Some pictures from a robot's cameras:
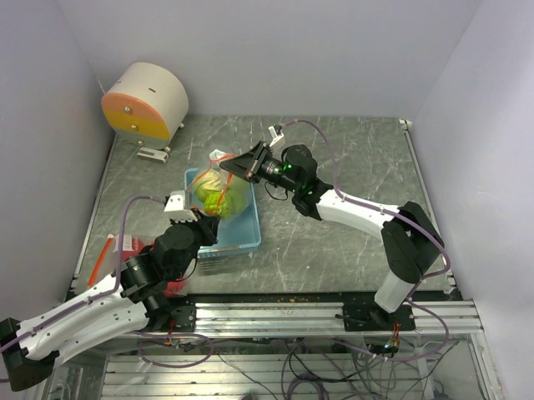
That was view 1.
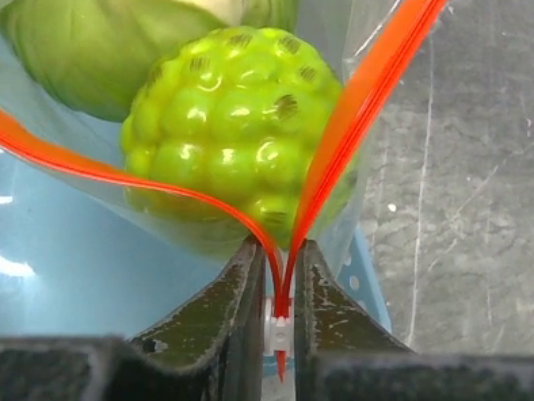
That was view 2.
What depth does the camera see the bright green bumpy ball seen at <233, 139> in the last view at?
15.4 centimetres
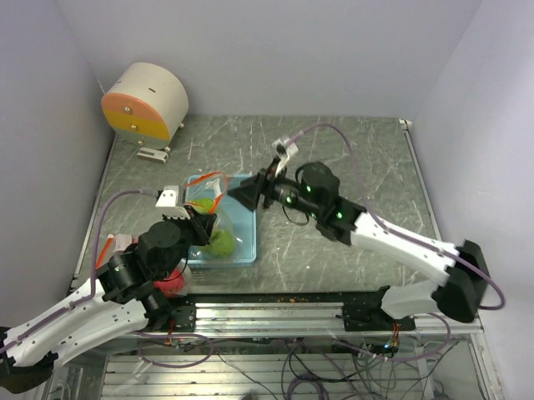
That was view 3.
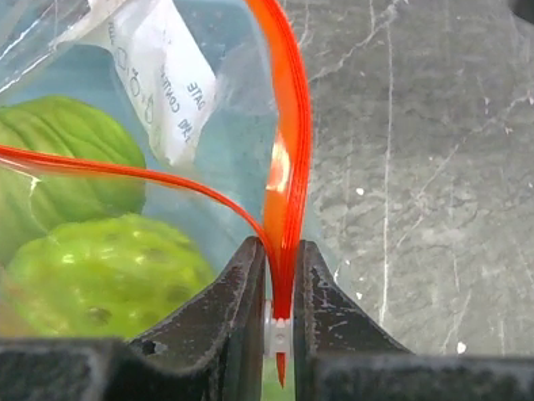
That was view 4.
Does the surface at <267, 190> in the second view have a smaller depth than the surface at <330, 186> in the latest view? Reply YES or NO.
YES
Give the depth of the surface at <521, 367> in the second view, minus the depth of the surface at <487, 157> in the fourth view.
-51.0 centimetres
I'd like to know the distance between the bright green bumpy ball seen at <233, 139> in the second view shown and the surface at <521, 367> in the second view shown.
12.7 centimetres
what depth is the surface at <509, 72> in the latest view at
61.6 centimetres
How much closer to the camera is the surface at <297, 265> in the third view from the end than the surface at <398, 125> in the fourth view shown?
38.5 centimetres
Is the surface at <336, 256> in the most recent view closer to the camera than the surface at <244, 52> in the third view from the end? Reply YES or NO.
NO
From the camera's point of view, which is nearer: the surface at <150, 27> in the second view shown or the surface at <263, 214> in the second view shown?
The surface at <263, 214> in the second view shown
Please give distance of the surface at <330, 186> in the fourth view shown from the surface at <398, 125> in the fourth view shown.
11.2 centimetres
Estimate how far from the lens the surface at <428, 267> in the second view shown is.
41.8 centimetres
